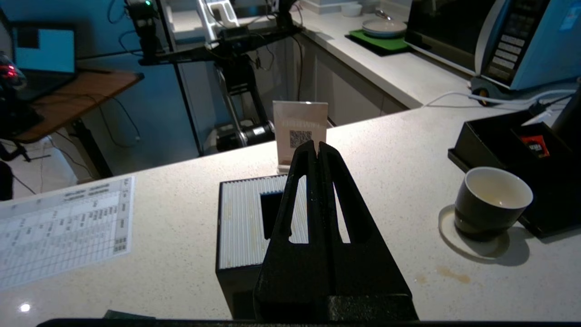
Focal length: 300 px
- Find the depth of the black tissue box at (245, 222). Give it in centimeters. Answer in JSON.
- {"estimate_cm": 33.6}
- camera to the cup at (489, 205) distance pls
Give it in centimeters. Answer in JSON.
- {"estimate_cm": 41.6}
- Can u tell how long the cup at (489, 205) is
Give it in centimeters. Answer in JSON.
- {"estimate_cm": 11.9}
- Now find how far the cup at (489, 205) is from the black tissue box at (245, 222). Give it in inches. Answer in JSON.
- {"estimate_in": 13.5}
